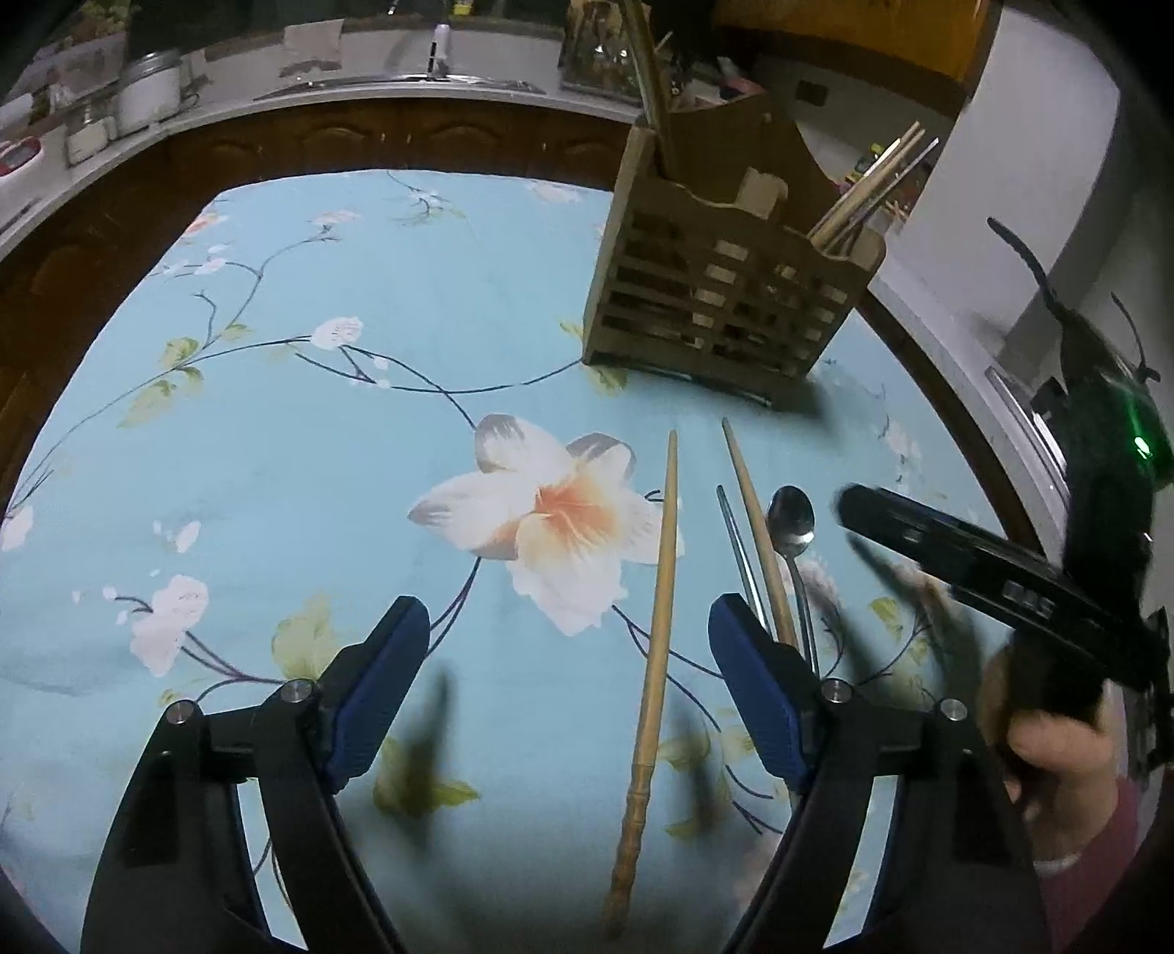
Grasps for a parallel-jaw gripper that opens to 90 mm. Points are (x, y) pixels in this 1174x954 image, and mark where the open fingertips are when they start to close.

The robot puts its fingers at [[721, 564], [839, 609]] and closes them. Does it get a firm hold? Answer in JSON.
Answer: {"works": false, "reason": "misses"}

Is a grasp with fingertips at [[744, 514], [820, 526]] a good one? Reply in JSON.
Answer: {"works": true}

